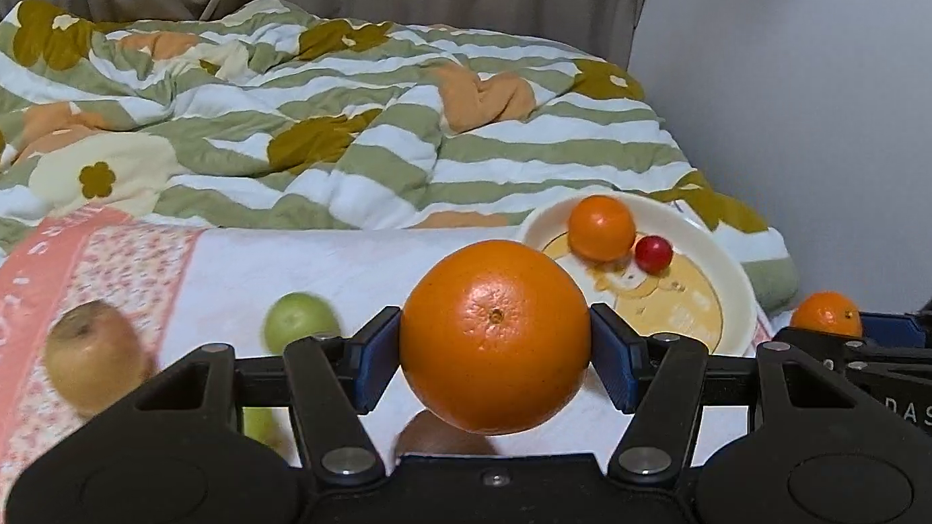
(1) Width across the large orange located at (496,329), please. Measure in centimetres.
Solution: Approx. 5.4 centimetres
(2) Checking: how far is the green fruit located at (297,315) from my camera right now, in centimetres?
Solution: Approx. 27.6 centimetres
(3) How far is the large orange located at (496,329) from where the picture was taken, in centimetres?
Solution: Approx. 12.4 centimetres
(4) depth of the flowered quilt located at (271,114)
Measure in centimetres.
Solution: Approx. 81.0 centimetres
